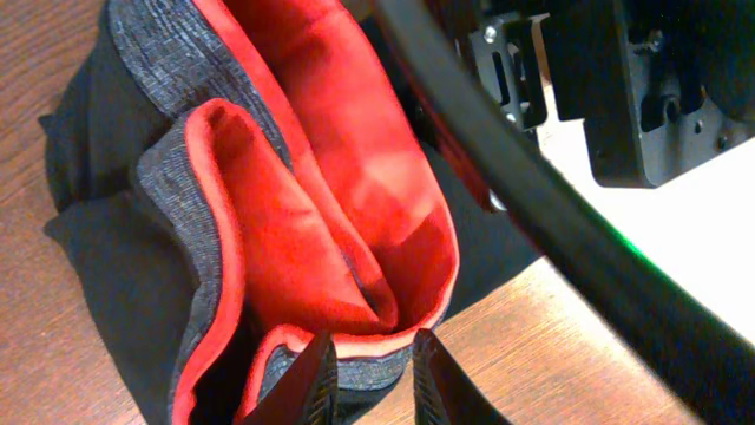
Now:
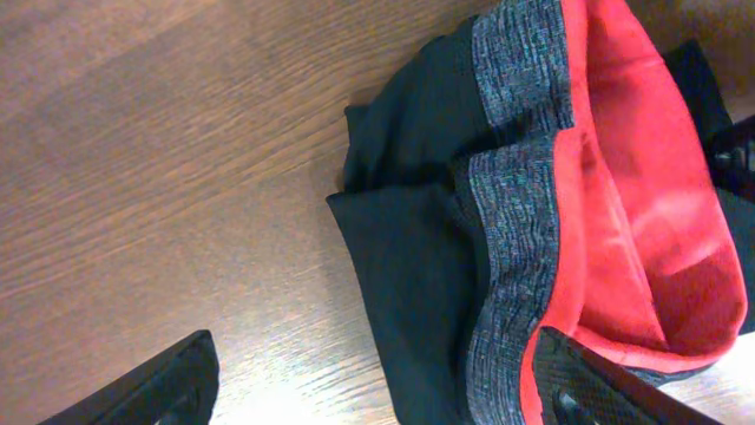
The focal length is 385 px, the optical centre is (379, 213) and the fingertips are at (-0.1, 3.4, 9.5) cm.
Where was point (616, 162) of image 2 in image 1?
[323, 130]
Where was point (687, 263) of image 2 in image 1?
[412, 227]
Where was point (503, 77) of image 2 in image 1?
[147, 54]
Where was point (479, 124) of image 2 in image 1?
[152, 115]
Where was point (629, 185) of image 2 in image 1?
[343, 154]
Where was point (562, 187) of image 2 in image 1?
[201, 174]
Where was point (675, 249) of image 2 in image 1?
[398, 215]
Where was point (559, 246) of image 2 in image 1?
[219, 242]
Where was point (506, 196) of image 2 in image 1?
[169, 194]
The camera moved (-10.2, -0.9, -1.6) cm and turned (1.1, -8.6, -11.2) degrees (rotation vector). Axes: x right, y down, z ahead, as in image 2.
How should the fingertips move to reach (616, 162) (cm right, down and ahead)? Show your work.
Match in image 1: (323, 130)
Lens distortion: small
With the camera's turn undone = (323, 130) rotated by (-1.1, 8.6, 11.2) degrees = (397, 135)
Parallax in x = 397 - 616 = -219 px
Pixels from centre = 397 - 379 = 18 px
Depth = (focal length * move right - pixels from centre * move ahead) / parallax = (385 * (-10.2) - 18 * (-1.6)) / (-219) = (-3927 - (-28.8)) / (-219) = -3898.2 / (-219) = 17.8 cm
Right of the camera = (x - centre x) * depth / focal length = (616 - 379) * 17.8 / 385 = 11.0 cm
Down from the camera = (y - centre y) * depth / focal length = (162 - 213) * 17.8 / 385 = -2.4 cm
From the fingertips = (right, down, depth) - fingertips = (11.0, -2.4, 17.8) - (-0.1, 3.4, 9.5) = (11.1, -5.8, 8.3) cm
Between the fingers? no
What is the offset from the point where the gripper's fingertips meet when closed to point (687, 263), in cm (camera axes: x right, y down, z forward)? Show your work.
Match in image 1: (412, 227)
Lens distortion: small
With the camera's turn undone = (412, 227) rotated by (-1.1, 8.6, 11.2) degrees = (467, 247)
Parallax in x = 467 - 687 = -220 px
Pixels from centre = 467 - 379 = 88 px
Depth = (focal length * move right - pixels from centre * move ahead) / parallax = (385 * (-10.2) - 88 * (-1.6)) / (-220) = (-3927 - (-140.8)) / (-220) = -3786.2 / (-220) = 17.2 cm
Right of the camera ~ 14.0 cm
Down from the camera ~ 2.3 cm
From the fingertips = (right, down, depth) - fingertips = (14.0, 2.3, 17.2) - (-0.1, 3.4, 9.5) = (14.1, -1.1, 7.7) cm
Between the fingers? no
